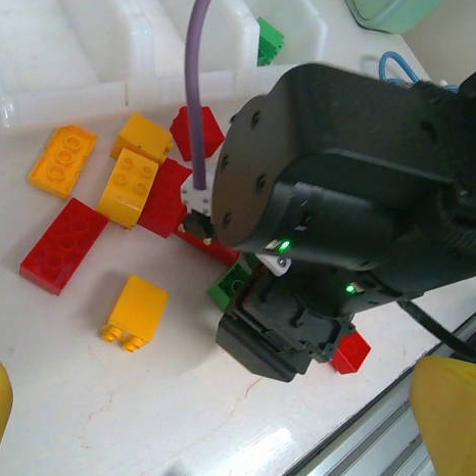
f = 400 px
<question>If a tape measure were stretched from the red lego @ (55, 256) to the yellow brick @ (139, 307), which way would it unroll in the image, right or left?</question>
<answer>right</answer>
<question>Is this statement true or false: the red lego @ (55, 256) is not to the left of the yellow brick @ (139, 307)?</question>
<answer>false</answer>
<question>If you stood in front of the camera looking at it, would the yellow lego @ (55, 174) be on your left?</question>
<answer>no</answer>
